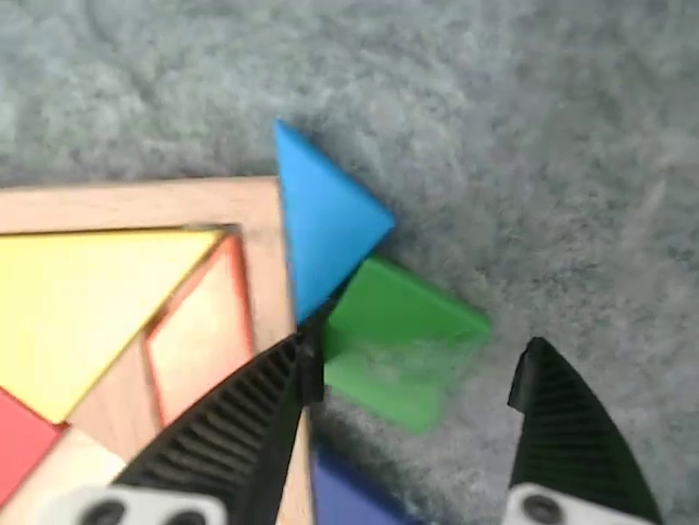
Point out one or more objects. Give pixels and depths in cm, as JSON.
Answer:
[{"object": "light blue triangle", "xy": [322, 224], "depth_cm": 11.6}]

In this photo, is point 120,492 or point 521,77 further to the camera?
point 521,77

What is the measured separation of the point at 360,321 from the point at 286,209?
0.109ft

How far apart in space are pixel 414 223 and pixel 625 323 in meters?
0.061

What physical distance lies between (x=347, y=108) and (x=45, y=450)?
0.121 metres

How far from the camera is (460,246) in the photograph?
0.125m

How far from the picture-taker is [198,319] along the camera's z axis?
0.123 meters

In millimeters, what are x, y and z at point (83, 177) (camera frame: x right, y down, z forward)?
(-64, -20, 123)

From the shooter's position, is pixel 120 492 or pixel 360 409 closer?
pixel 120 492

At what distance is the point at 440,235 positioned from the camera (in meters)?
0.124

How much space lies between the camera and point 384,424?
0.465ft

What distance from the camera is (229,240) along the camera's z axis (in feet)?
0.382

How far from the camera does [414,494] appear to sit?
14.8 centimetres

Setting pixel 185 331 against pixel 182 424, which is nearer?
pixel 182 424

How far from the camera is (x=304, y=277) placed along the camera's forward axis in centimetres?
12.0

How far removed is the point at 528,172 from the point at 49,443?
0.469 feet

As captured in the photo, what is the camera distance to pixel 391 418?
0.429ft

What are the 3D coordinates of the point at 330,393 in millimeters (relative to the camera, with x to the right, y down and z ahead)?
(-4, 38, 140)
